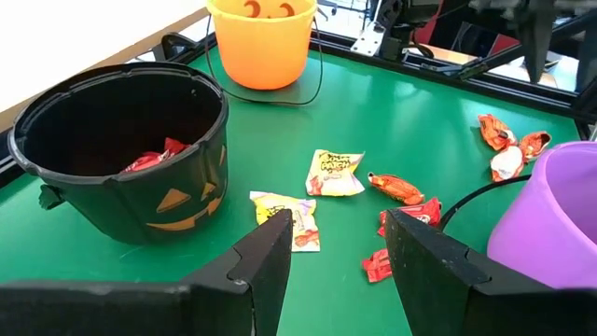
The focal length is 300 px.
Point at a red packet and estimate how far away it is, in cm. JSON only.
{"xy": [376, 265], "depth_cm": 31.5}
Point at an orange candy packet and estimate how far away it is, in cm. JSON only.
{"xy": [395, 187], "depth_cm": 37.8}
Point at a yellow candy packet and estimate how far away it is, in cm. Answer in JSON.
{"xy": [332, 181], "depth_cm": 38.6}
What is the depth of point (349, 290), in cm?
30.7
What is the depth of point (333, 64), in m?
0.623
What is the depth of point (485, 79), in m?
0.605
